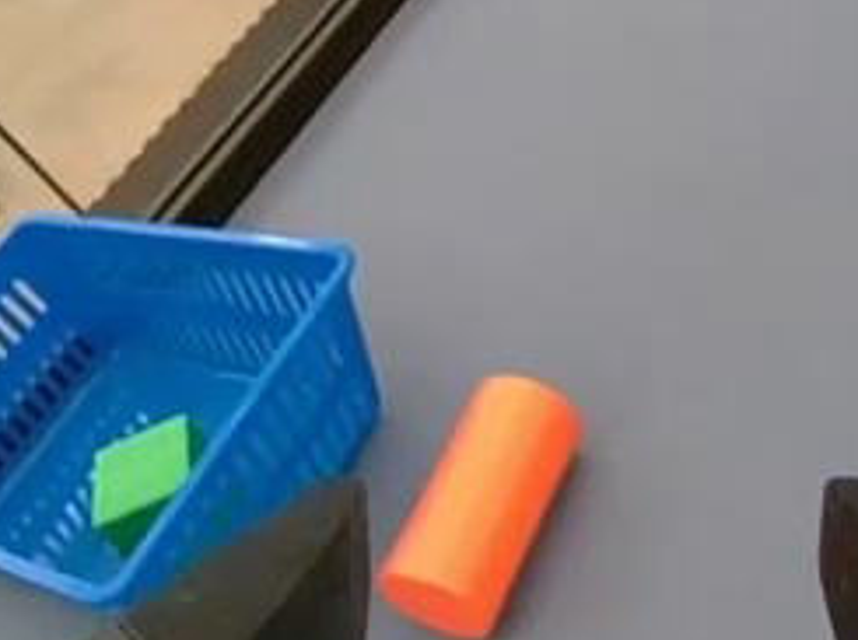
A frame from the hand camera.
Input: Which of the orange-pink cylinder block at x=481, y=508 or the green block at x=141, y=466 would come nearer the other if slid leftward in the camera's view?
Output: The orange-pink cylinder block.
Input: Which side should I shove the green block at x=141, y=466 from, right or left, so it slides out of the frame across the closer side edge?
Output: Right.
